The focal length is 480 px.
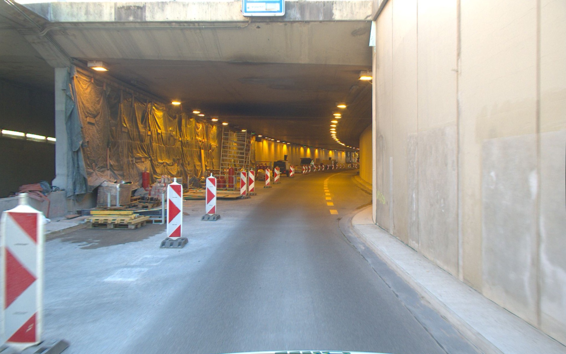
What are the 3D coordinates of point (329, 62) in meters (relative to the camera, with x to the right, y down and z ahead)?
(1.26, -3.17, 14.29)

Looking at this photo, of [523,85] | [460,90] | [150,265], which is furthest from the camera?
[150,265]

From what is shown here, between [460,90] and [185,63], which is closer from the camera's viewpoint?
[460,90]

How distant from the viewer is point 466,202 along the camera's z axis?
6180mm

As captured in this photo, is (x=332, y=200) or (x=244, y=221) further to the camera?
(x=332, y=200)

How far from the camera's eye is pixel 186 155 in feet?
92.6

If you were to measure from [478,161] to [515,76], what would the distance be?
1.27 metres

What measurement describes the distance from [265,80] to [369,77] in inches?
160

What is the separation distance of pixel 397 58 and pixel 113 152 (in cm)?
1172

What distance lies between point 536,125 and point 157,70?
13.4 metres

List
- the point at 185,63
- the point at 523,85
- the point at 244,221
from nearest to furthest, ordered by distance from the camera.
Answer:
1. the point at 523,85
2. the point at 244,221
3. the point at 185,63

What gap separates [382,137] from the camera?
1150 cm

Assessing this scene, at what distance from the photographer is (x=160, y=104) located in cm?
2304

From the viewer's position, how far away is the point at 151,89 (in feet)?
66.1

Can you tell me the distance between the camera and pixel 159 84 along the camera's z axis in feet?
62.1

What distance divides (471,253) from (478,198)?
72 cm

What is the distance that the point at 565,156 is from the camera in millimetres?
3991

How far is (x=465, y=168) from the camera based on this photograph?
618 centimetres

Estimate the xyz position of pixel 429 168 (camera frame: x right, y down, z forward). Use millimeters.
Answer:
(2312, -90, 7754)

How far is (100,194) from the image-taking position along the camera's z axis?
50.0 ft

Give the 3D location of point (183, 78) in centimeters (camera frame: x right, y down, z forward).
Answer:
(-375, -330, 1716)

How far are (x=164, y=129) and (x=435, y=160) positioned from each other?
18660mm

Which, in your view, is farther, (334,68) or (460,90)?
(334,68)
